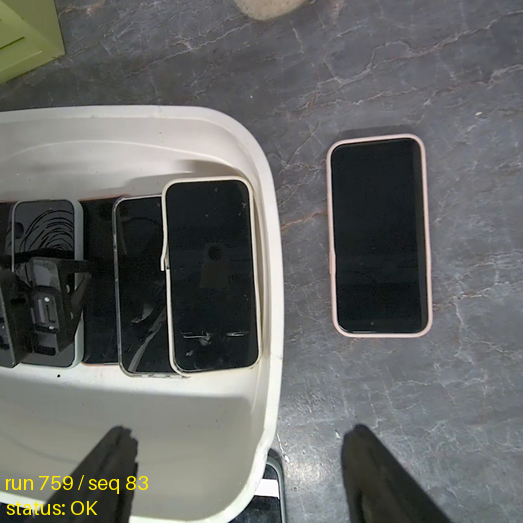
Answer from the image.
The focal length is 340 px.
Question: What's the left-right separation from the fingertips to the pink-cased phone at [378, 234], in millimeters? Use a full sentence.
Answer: To line the gripper up with the pink-cased phone at [378, 234], it needs to move 112 mm right.

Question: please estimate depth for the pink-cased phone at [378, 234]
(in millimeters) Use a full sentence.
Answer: The estimated depth of the pink-cased phone at [378, 234] from the camera is 277 mm.

